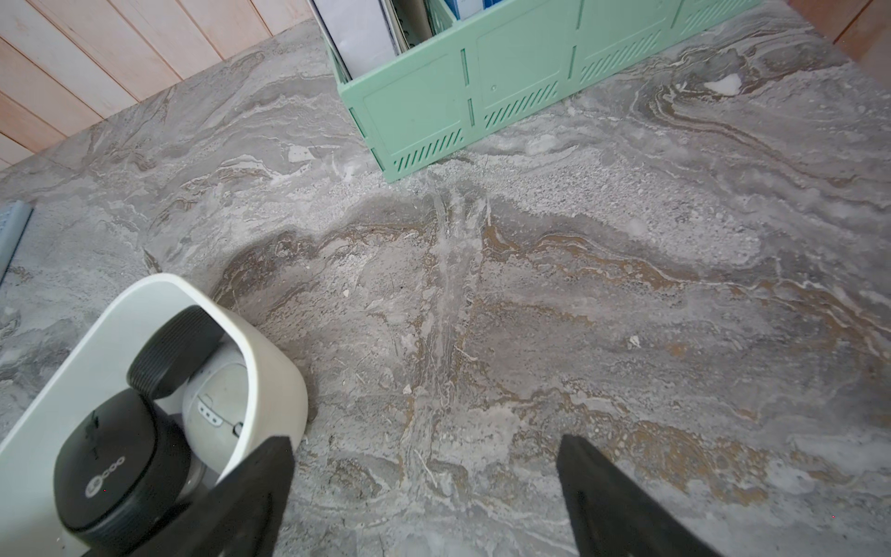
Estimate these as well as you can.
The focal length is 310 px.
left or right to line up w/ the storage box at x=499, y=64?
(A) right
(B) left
A
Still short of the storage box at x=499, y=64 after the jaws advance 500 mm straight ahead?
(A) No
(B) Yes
A
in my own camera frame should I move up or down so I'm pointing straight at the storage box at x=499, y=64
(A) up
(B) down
A
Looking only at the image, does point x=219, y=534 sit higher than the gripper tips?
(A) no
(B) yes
A
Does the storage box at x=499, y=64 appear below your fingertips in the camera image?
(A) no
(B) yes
A
